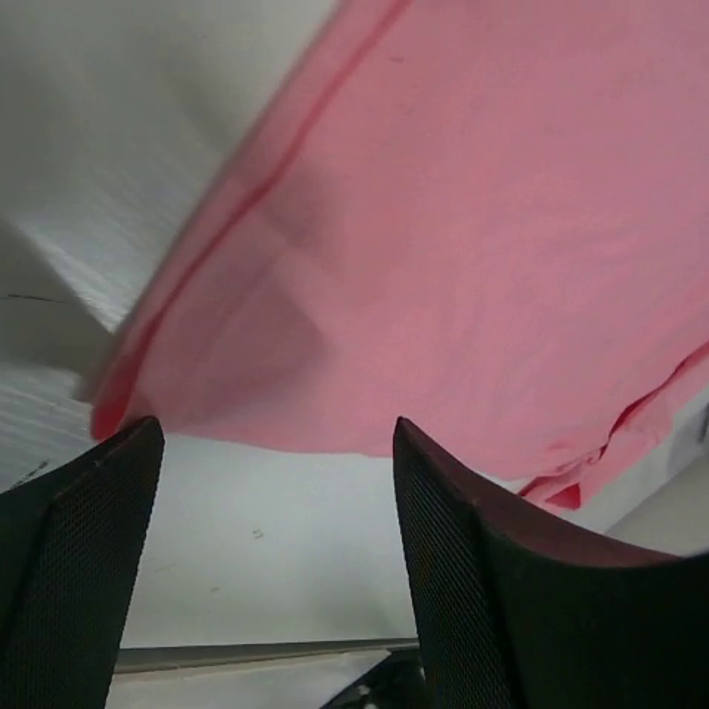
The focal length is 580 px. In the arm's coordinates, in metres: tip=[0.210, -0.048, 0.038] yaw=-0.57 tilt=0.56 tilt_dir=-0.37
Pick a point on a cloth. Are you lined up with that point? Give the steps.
Cloth: pixel (485, 229)
Spot straight below the gripper: (225, 359)
Gap right in the image ≈ 0.094 m
Gap up in the image ≈ 0.015 m
Image right, in the arm's axes = (cos(yaw), sin(yaw)) = (cos(-0.57), sin(-0.57)) = (0.842, -0.540)
Image up, in the arm's axes = (-sin(yaw), cos(yaw)) = (0.540, 0.842)
Move = gap right · image right + gap up · image up = 0.094 · (0.842, -0.540) + 0.015 · (0.540, 0.842) = (0.087, -0.038) m
Goal = tip + move = (0.210, -0.048) + (0.087, -0.038) = (0.297, -0.086) m
Distance to move = √(0.087² + (-0.038)²) = 0.095 m
Lined up (within 0.02 m)? 0.095 ≥ 0.02, so no
